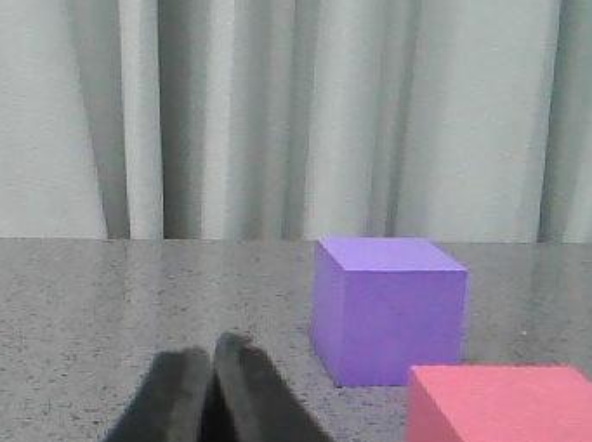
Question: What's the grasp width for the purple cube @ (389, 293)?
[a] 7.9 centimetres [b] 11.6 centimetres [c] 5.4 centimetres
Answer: [a] 7.9 centimetres

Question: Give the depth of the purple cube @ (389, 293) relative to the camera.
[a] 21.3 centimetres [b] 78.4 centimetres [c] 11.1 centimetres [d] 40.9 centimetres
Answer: [d] 40.9 centimetres

